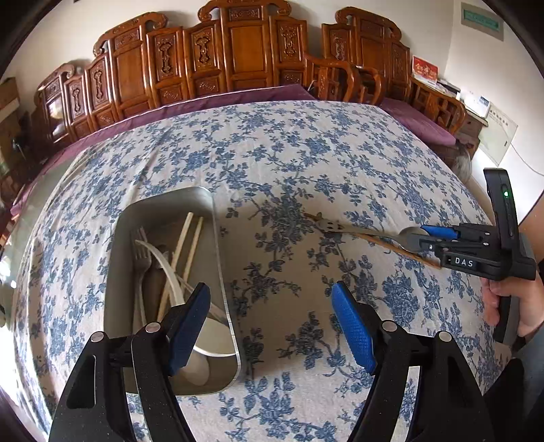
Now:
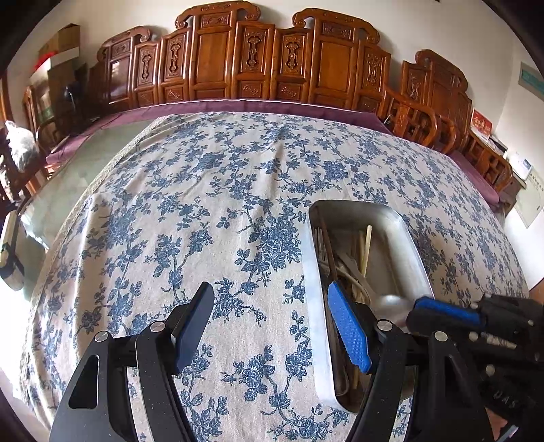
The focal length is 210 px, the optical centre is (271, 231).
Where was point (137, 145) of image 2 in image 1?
[60, 186]
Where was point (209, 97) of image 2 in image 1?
[136, 112]
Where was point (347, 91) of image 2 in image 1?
[265, 70]
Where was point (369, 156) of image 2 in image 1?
[248, 131]
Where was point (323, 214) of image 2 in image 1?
[142, 213]
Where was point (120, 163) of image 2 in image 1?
[49, 206]
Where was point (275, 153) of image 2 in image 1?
[148, 161]
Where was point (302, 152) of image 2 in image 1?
[173, 151]
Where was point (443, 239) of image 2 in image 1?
[327, 198]
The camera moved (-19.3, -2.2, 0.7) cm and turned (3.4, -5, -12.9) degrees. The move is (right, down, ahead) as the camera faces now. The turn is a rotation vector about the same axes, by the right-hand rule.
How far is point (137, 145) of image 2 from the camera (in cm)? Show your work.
Same point in image 1: (60, 186)
Lens distortion: too large to triangulate
Estimated depth ≈ 39.5 cm
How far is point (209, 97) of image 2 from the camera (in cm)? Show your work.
Same point in image 1: (136, 112)
Lens distortion: too large to triangulate
Estimated depth ≈ 101.3 cm
